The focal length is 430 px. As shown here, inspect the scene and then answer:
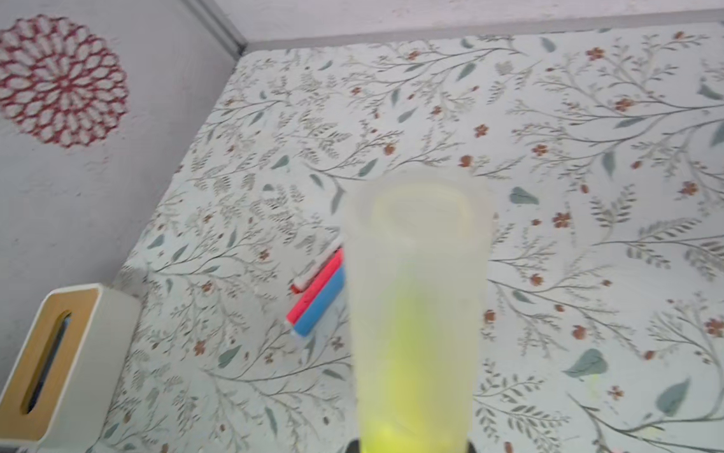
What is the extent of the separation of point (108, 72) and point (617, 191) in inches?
29.11

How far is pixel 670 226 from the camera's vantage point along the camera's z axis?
335mm

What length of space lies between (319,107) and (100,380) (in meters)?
0.431

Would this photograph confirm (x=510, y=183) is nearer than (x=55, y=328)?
Yes

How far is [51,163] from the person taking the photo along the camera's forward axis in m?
0.675

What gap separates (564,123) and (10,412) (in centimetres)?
71.2

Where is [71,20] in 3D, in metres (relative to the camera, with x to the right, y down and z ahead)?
(-0.411, -0.277, 0.666)

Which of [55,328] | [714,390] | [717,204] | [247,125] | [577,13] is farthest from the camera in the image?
[247,125]

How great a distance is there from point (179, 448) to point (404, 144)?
1.337ft

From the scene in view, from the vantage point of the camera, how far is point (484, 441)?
0.343m

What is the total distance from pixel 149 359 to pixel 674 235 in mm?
603

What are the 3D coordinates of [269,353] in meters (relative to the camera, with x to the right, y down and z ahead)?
(-0.099, 0.131, 0.489)

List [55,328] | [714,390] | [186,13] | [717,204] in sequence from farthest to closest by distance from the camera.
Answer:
[186,13]
[55,328]
[717,204]
[714,390]

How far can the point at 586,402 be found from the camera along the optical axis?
1.038 feet

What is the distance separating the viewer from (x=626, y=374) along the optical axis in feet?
1.018

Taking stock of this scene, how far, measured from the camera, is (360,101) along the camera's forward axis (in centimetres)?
59.6

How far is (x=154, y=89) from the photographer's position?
0.769 meters

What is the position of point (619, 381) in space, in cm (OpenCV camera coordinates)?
(20.1, 11.3, 31.0)

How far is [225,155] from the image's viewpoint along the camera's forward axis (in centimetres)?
69.3

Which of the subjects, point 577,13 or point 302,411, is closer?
point 302,411

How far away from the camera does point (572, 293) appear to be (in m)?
0.355

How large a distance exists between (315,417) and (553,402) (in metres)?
0.226

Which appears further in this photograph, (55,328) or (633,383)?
(55,328)
